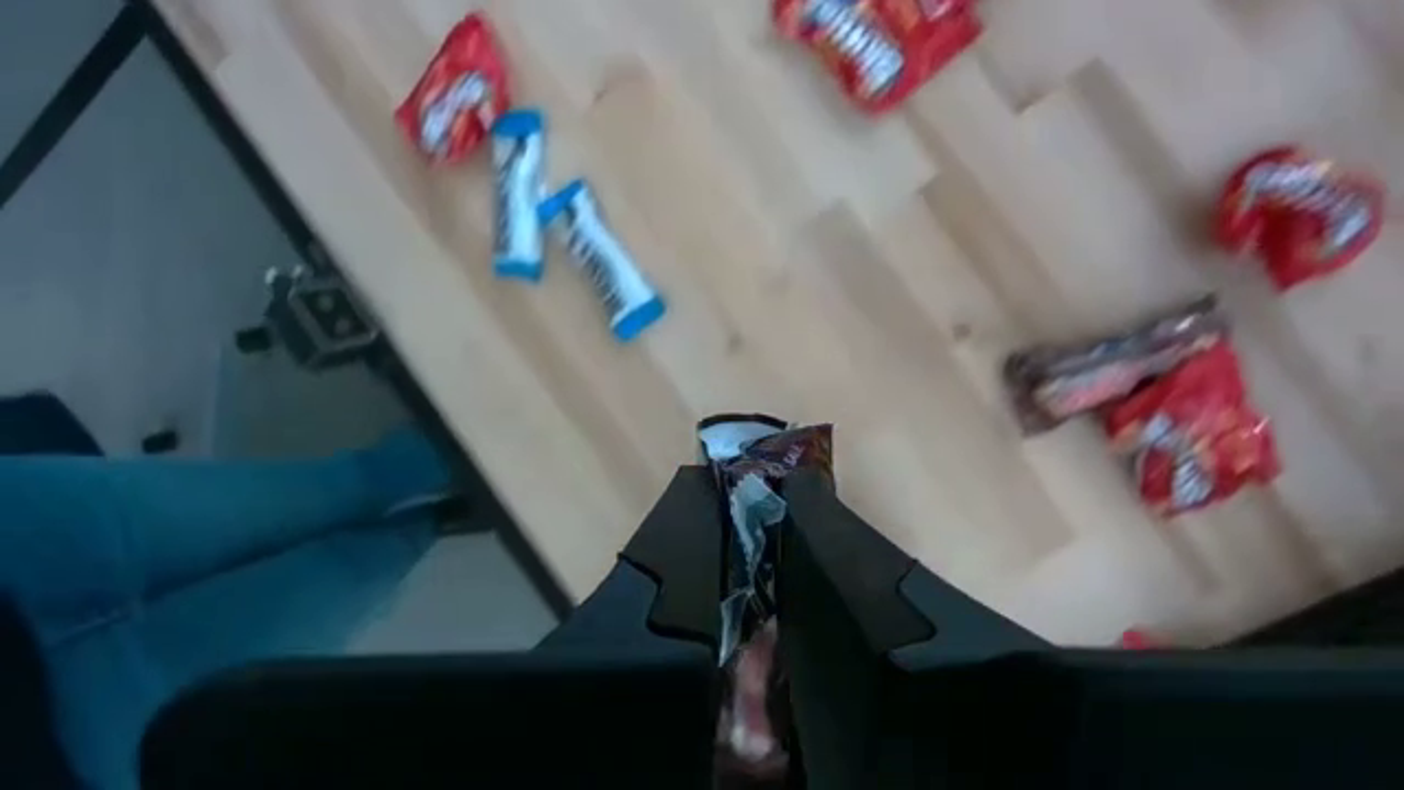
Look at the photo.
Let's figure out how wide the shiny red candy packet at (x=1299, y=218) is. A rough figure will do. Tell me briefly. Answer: Maybe 61 millimetres.
